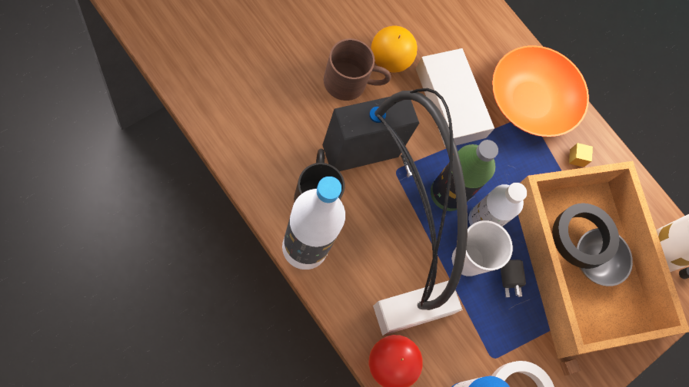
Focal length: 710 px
1. The bowl at pixel (x=540, y=90) or the surface at (x=76, y=199), which one's closer?
The bowl at pixel (x=540, y=90)
2. What's the 3D distance the bowl at pixel (x=540, y=90) to the mug at pixel (x=352, y=65) (centimetres)?
36 centimetres
3. What's the z-distance of the mug at pixel (x=352, y=65) from the camera (centimetres)?
129 centimetres
4. Give me the range from the camera to the box at pixel (x=457, y=94). Use centimetres.
126 centimetres
5. what depth is the surface at (x=607, y=116) at
Use centimetres.
216 centimetres
6. Straight-line distance, the cup at pixel (x=485, y=248) to the box at pixel (x=457, y=94) (centimetres)?
28 centimetres
7. distance from camera to the cup at pixel (x=485, y=248) (centimetres)?
120 centimetres
8. Looking at this photo, is the surface at (x=566, y=296) farther from the camera than the surface at (x=251, y=325)?
No
